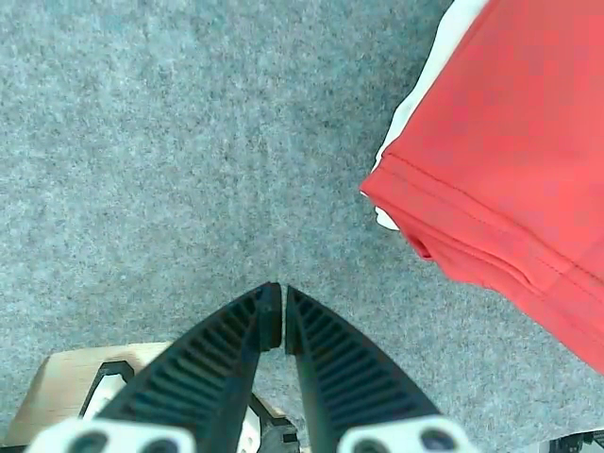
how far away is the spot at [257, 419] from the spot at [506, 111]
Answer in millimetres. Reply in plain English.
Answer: Straight line: 216 millimetres.
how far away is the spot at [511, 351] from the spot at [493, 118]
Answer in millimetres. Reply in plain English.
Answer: Straight line: 166 millimetres.
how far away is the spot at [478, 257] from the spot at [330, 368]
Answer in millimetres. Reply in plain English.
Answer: Straight line: 113 millimetres.
